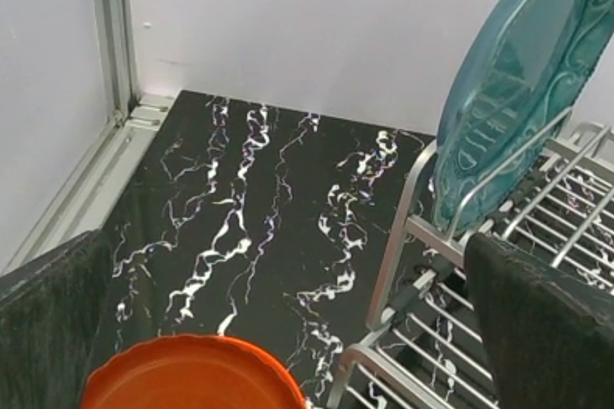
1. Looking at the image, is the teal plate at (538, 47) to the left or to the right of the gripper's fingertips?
right
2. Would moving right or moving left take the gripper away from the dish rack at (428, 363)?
left
